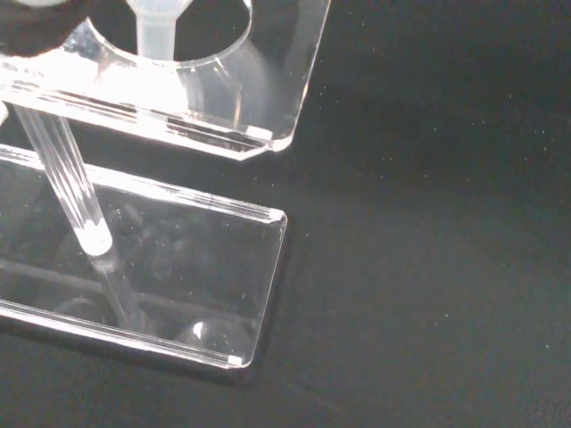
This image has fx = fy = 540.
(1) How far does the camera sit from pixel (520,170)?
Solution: 37.0 centimetres or so.
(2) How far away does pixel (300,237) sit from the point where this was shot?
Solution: It's about 32.6 centimetres away.
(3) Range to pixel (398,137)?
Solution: Roughly 37.4 centimetres.
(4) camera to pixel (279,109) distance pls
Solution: 13.9 centimetres, roughly.
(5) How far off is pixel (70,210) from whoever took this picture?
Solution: It's about 26.4 centimetres away.
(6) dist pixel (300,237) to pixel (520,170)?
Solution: I'd say 16.1 centimetres.
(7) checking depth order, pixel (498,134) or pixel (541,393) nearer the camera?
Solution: Pixel (541,393), it seems.
